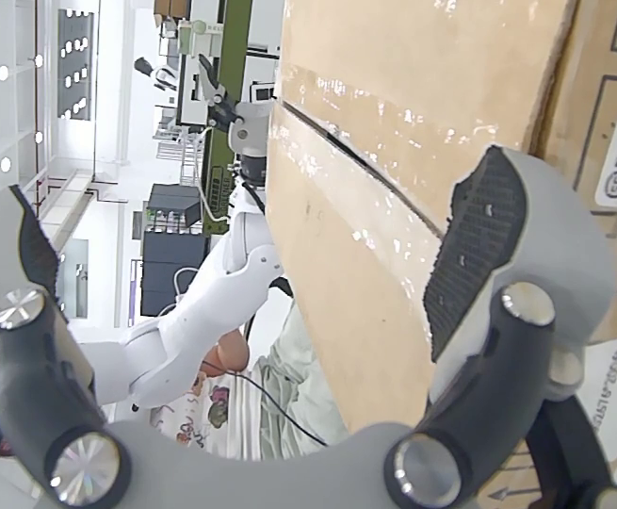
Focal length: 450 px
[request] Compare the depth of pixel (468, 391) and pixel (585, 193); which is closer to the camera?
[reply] pixel (468, 391)
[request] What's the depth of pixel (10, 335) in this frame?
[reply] 0.075 meters
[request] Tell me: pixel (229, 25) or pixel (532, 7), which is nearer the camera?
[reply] pixel (532, 7)
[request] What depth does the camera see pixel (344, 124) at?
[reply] 0.214 meters
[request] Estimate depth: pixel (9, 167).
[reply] 5.763 meters
